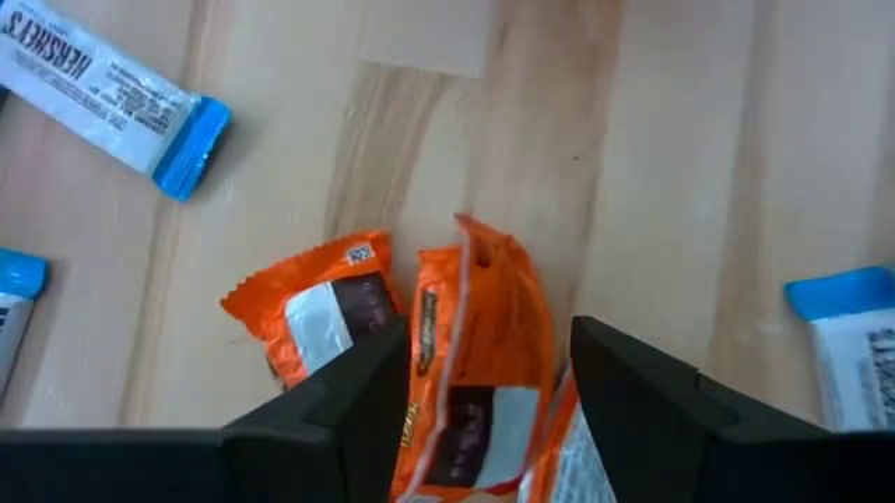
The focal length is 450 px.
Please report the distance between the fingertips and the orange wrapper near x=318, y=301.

5.2 centimeters

